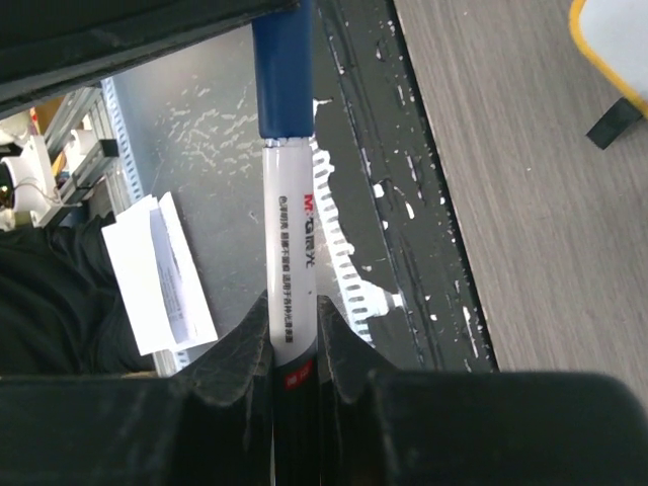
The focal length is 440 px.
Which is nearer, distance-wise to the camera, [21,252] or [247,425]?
[247,425]

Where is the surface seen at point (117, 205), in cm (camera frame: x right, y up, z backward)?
(-35.0, 6.4, -72.8)

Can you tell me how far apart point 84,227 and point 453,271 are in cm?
83.5

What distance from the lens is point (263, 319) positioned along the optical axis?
113 millimetres

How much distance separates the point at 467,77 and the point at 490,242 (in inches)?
4.62

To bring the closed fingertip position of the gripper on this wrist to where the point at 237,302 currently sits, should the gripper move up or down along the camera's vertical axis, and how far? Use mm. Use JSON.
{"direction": "down", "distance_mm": 53}

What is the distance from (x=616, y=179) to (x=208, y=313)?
1.557 ft

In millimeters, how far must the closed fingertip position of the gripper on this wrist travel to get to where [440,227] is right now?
221

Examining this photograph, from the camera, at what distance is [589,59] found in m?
0.247

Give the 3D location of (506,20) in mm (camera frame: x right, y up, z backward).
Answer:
(118, 144, -287)

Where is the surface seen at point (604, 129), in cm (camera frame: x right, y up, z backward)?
(14.9, 6.1, -23.8)

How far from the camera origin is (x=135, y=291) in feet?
2.138

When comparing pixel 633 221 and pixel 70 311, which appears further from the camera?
pixel 70 311

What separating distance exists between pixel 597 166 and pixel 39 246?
3.402 ft

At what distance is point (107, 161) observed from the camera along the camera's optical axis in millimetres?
694

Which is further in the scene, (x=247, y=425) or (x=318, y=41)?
(x=318, y=41)

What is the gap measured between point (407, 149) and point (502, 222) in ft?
0.304

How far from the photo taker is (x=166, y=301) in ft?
1.997

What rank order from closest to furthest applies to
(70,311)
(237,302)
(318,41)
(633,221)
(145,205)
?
(633,221) → (318,41) → (237,302) → (145,205) → (70,311)

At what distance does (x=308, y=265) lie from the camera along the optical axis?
8.9cm

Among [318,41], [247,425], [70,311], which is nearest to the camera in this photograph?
[247,425]

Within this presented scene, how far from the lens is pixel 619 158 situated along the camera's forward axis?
261mm

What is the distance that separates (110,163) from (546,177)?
0.652m

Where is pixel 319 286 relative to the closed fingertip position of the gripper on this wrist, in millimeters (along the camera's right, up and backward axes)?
(4, -23, -288)

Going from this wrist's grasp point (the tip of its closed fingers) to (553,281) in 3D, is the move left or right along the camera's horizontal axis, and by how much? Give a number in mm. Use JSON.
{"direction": "right", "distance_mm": 161}

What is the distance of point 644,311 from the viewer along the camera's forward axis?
0.265 m

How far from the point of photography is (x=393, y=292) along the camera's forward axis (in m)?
0.380
